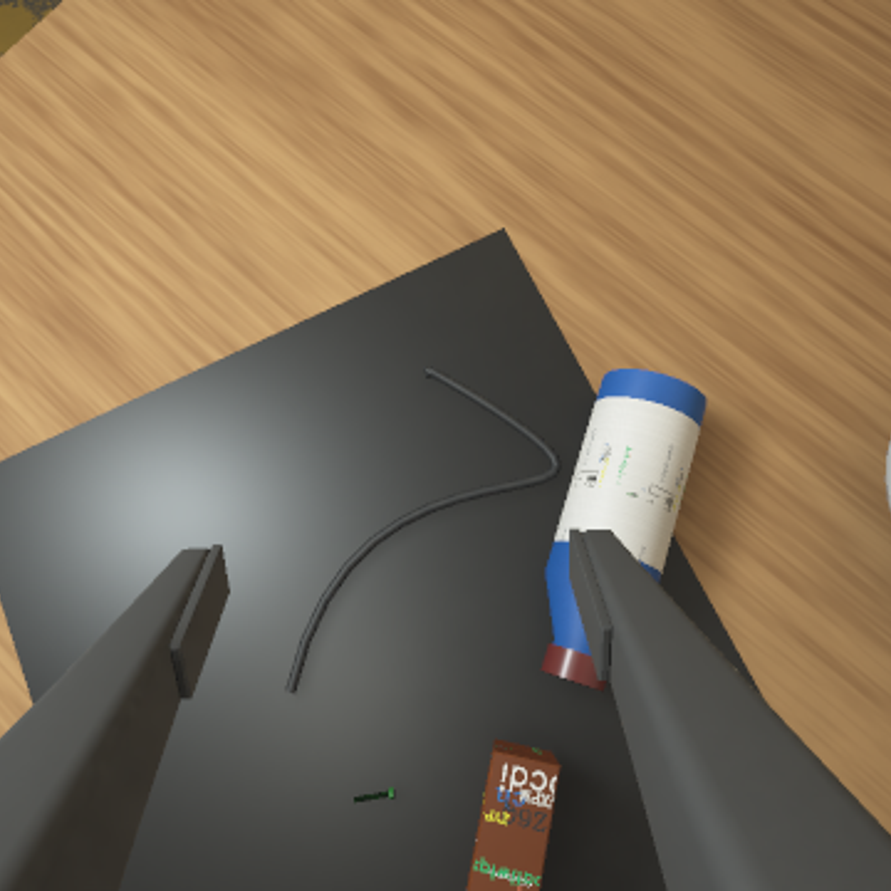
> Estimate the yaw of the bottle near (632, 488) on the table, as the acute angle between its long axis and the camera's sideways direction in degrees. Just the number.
72
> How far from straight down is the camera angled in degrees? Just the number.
15
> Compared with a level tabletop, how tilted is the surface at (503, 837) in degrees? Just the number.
0
